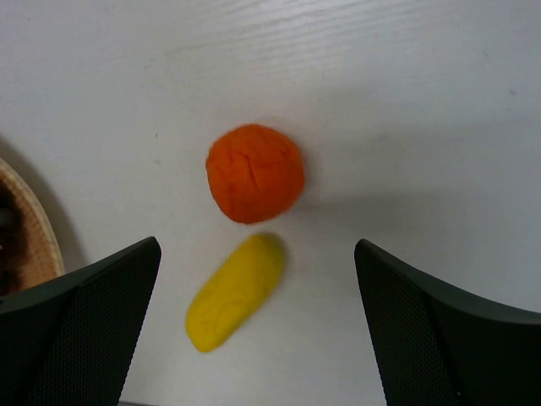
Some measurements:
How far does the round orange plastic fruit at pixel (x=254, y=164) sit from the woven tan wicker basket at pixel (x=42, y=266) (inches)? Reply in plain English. The straight-line distance between the woven tan wicker basket at pixel (x=42, y=266) and the round orange plastic fruit at pixel (x=254, y=164) is 11.0 inches.
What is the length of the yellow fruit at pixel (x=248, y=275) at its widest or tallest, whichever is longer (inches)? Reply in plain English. The estimated length of the yellow fruit at pixel (x=248, y=275) is 4.5 inches.
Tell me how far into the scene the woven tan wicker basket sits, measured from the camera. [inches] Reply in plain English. The camera is separated from the woven tan wicker basket by 13.2 inches.
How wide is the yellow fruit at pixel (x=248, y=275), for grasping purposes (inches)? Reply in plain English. The physical width of the yellow fruit at pixel (x=248, y=275) comes out to 1.8 inches.
